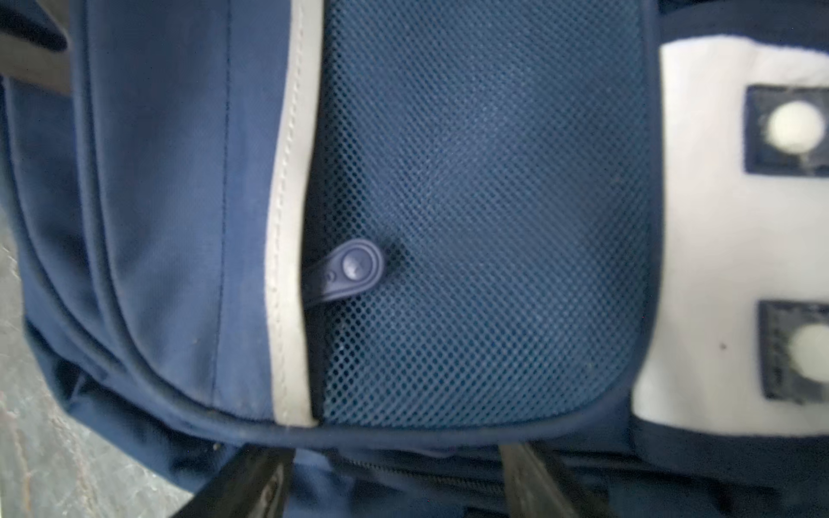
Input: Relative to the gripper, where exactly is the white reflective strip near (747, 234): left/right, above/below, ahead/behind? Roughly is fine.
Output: 10 centimeters right; 6 centimeters up; 1 centimeter forward
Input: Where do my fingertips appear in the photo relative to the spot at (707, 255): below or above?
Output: below
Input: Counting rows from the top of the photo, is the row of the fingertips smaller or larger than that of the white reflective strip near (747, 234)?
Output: larger
